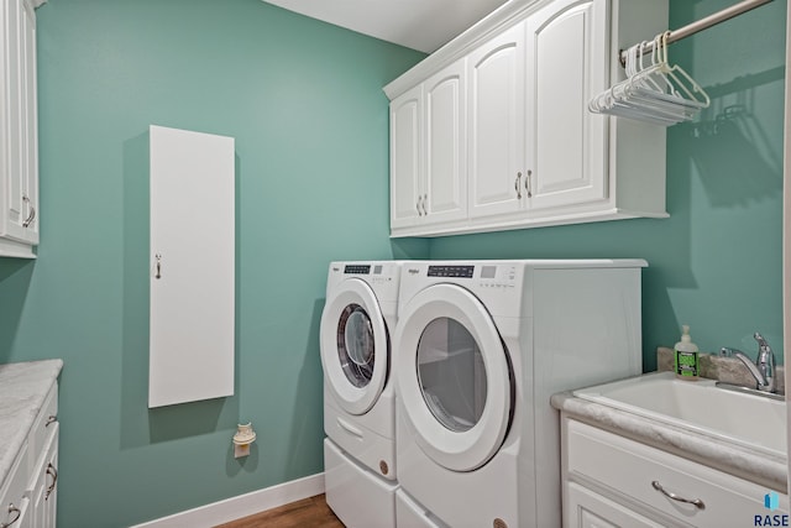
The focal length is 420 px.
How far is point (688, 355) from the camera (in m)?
1.498
